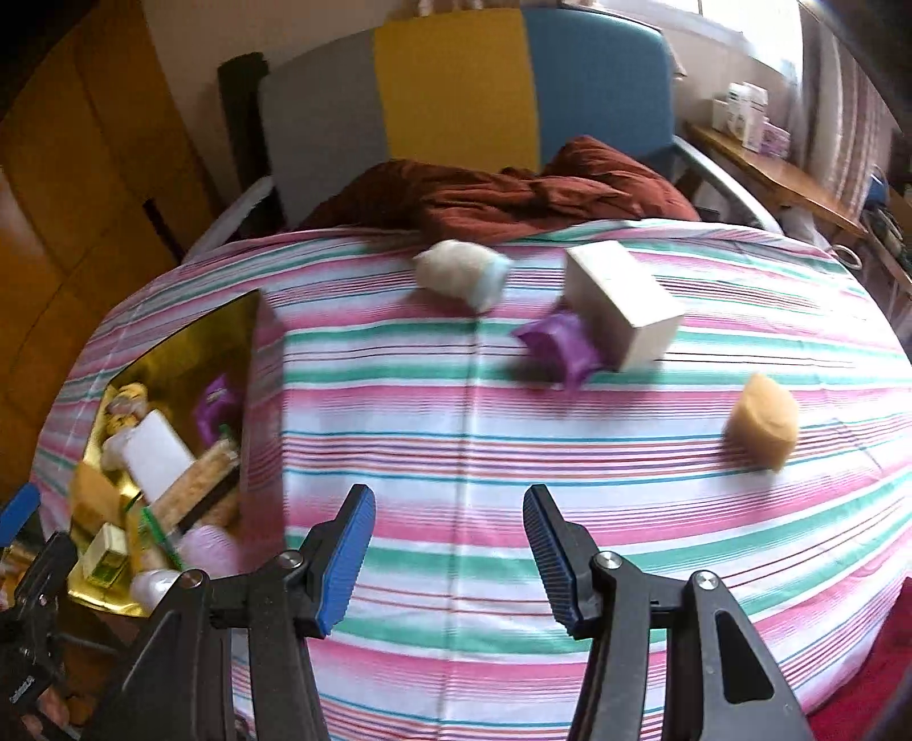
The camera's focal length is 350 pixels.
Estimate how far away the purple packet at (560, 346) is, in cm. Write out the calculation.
Actual span ≈ 5.5 cm
Opposite edges: (540, 319), (585, 380)
Span in pixels = √((585 - 540)² + (380 - 319)²) = 76 px
Depth = focal length · actual span / span in pixels = 350 · 5.5 / 76 = 25.3 cm
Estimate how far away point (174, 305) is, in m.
0.442
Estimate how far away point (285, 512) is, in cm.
21.8
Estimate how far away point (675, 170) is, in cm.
64.3
